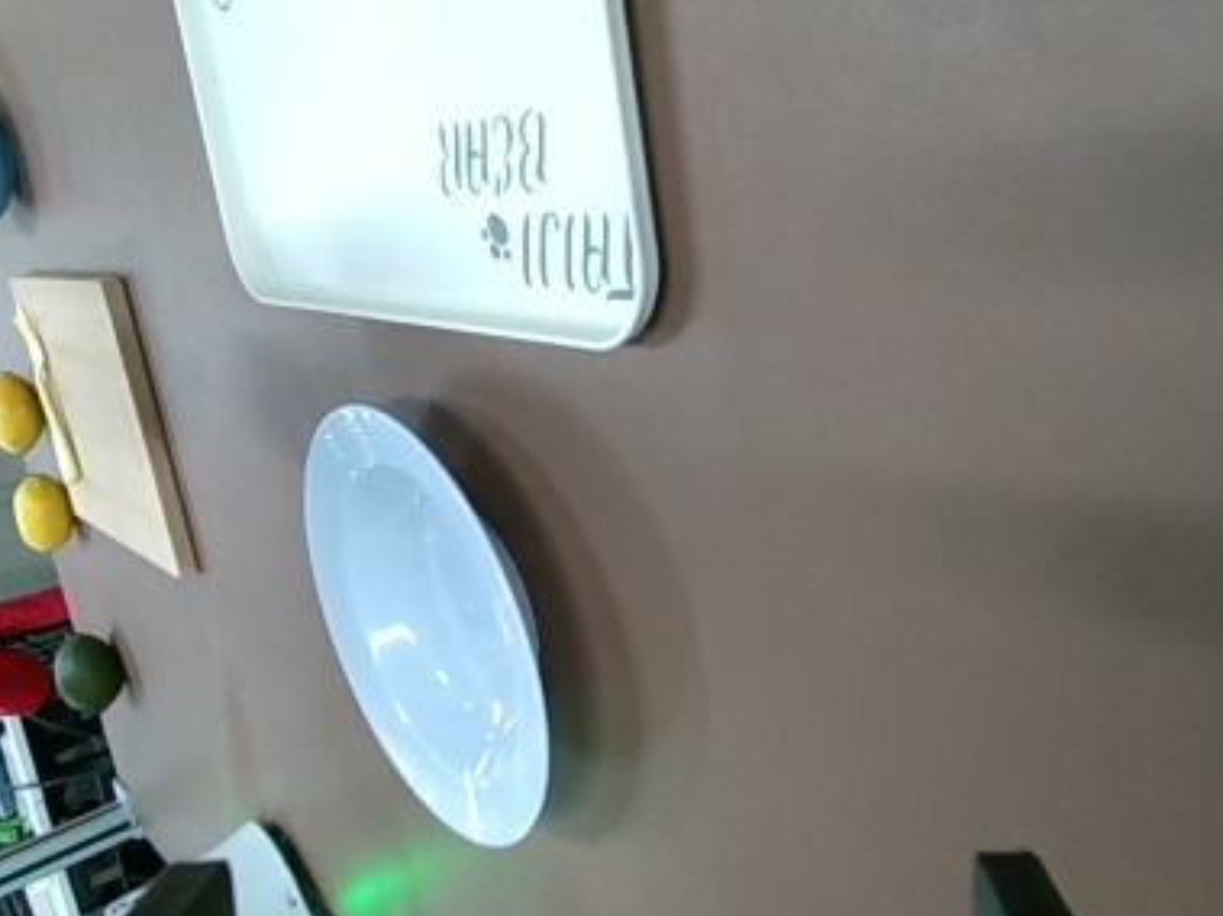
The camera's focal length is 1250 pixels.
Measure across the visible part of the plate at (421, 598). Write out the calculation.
Actual span ≈ 21.3 cm
Edges: (338, 410), (521, 836)
Span in pixels = √((521 − 338)² + (836 − 410)²) = 464 px
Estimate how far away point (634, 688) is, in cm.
51.8
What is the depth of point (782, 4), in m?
0.353
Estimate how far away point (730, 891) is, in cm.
50.2
